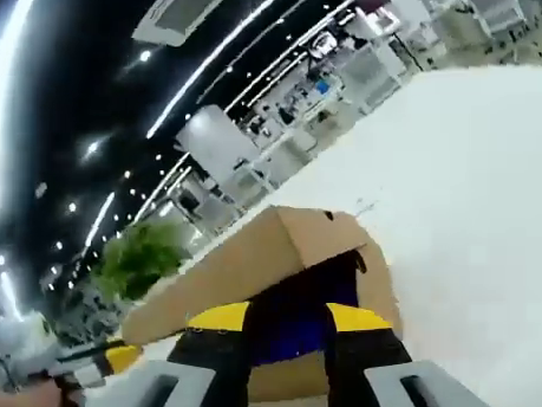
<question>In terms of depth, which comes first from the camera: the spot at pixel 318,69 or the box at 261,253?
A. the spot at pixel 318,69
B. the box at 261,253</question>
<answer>B. the box at 261,253</answer>
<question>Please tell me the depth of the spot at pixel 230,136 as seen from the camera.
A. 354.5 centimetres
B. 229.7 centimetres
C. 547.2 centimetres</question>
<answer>C. 547.2 centimetres</answer>
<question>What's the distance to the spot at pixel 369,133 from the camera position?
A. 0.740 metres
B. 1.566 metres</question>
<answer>A. 0.740 metres</answer>
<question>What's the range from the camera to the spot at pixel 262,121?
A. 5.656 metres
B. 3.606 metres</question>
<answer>A. 5.656 metres</answer>
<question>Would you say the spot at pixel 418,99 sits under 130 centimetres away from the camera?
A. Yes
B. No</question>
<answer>A. Yes</answer>
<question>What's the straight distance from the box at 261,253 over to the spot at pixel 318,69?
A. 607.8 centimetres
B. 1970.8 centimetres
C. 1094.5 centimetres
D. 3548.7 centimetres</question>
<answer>A. 607.8 centimetres</answer>
